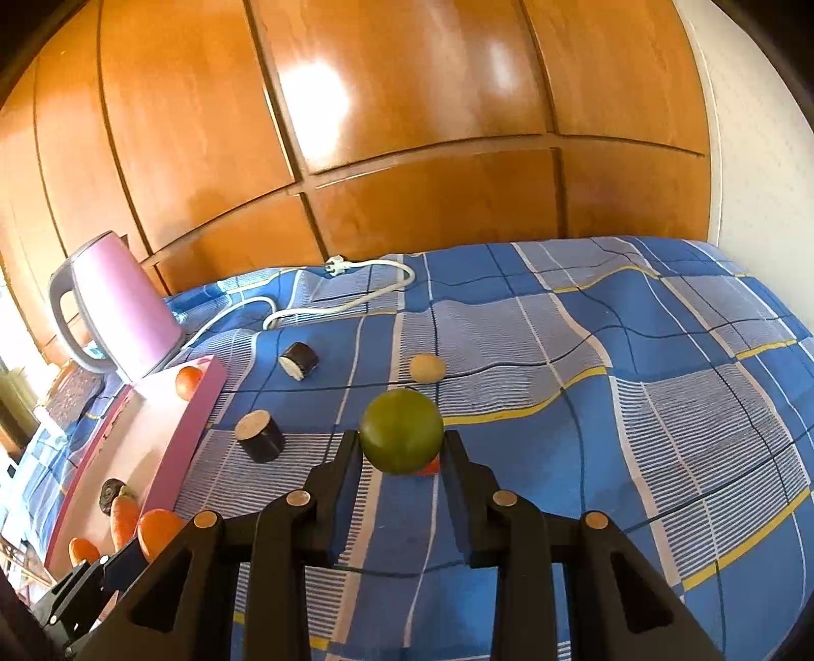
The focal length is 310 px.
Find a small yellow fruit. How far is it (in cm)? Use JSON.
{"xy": [428, 368], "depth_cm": 24.2}
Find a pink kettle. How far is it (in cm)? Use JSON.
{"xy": [151, 333], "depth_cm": 36.2}
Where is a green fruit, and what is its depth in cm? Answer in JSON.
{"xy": [402, 425], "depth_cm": 10.6}
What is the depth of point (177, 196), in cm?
40.8
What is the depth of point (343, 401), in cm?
25.4
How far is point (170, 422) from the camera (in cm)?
27.0
